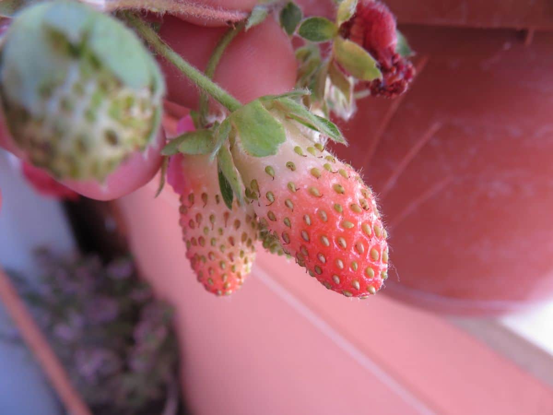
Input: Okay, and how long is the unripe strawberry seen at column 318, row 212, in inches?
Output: The object referred to as the unripe strawberry seen at column 318, row 212 is roughly 1.0 inches long.
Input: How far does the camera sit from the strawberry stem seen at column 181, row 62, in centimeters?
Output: The distance between the lens and the strawberry stem seen at column 181, row 62 is 8.7 centimeters.
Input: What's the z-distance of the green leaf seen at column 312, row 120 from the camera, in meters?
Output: Along the camera's viewing axis, the green leaf seen at column 312, row 120 is 0.086 meters out.
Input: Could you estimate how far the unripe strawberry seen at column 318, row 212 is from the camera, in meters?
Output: Looking through the camera, the unripe strawberry seen at column 318, row 212 is about 0.085 meters away.
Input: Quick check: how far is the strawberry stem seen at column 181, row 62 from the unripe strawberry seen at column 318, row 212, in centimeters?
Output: The distance of the strawberry stem seen at column 181, row 62 from the unripe strawberry seen at column 318, row 212 is about 2.5 centimeters.
